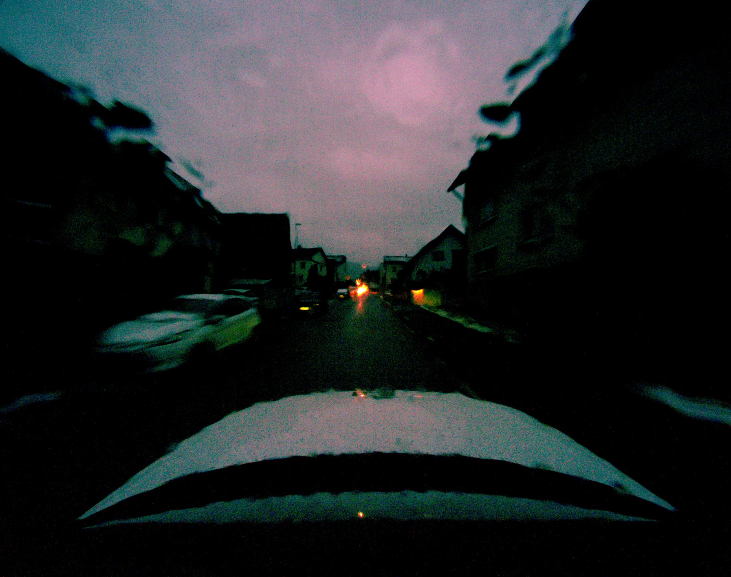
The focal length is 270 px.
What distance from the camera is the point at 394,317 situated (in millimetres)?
14263

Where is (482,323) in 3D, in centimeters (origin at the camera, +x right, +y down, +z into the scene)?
(393, 127, 961)

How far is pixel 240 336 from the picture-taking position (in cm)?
671

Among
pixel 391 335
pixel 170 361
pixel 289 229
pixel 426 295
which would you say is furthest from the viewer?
pixel 289 229

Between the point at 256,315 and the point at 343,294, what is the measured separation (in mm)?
31518

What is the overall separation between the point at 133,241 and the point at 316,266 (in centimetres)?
2925

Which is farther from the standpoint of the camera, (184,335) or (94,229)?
(94,229)

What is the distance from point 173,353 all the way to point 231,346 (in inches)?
69.4

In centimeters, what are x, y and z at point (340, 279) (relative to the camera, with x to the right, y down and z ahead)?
(-848, -217, 7768)

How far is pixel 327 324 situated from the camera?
38.5 ft

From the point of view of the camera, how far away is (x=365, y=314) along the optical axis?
1587cm

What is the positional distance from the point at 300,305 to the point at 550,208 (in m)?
12.6

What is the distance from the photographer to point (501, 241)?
39.2 feet

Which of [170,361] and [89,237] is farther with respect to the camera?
[89,237]

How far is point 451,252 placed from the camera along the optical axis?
39.5 m

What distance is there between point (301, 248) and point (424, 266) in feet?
86.7

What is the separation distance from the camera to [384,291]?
2749 inches

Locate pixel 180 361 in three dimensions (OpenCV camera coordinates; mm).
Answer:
(-3305, 1281, 4752)

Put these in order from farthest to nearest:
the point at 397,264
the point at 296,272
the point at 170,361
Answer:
the point at 397,264
the point at 296,272
the point at 170,361

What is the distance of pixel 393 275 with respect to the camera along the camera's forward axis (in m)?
68.7

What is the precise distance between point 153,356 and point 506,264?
1174 cm

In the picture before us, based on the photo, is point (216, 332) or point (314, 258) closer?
point (216, 332)

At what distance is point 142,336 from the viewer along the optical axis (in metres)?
4.58
